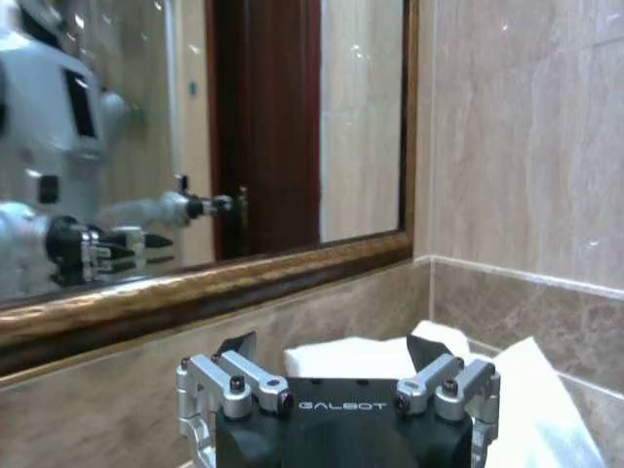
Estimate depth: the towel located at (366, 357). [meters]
0.445 m
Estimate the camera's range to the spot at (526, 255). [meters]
0.579 m
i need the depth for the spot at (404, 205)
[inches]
24.2 in
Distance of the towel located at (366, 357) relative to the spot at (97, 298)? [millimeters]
322 mm
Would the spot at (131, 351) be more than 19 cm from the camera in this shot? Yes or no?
Yes
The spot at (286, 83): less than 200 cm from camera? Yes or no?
Yes
